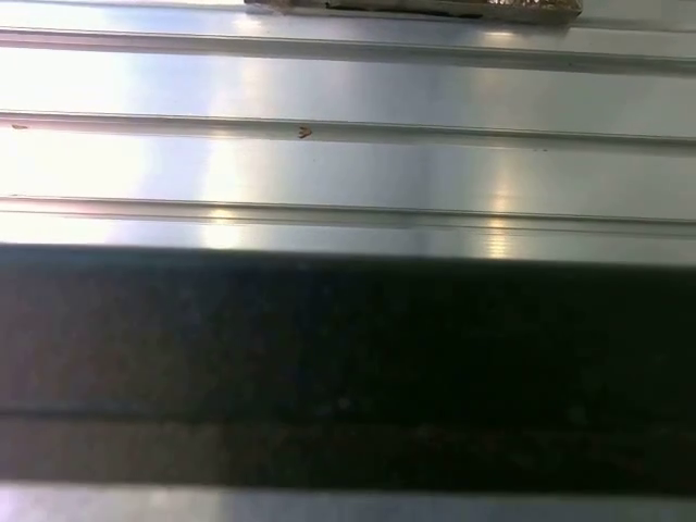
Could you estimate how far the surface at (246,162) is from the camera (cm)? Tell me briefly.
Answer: Seen from the camera, the surface at (246,162) lies at a depth of 20.0 centimeters.
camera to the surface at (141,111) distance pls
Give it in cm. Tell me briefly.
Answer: In camera coordinates, the surface at (141,111) has a depth of 20.0 centimeters.
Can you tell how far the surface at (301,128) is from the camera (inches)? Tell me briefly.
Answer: The camera sees the surface at (301,128) at a depth of 8.1 inches.
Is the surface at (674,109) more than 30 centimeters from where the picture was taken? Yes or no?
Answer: No.
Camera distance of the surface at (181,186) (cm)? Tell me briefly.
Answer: The z-distance from the camera to the surface at (181,186) is 19.7 centimeters.
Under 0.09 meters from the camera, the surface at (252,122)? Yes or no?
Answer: No.
